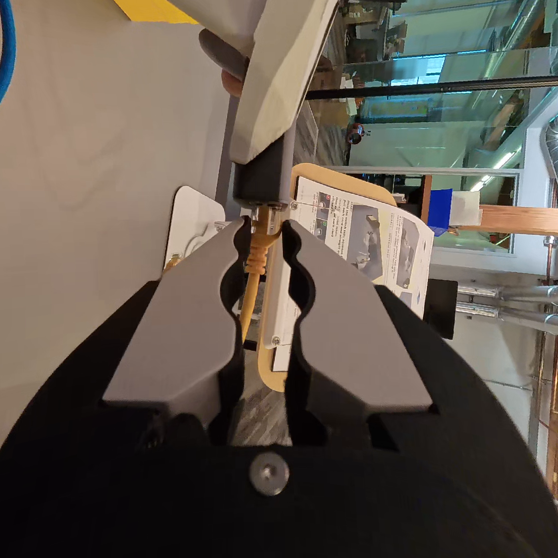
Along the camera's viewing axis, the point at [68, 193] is 0.3 m out.
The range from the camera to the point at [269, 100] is 0.1 m.
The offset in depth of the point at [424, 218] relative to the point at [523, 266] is -2.0 m.
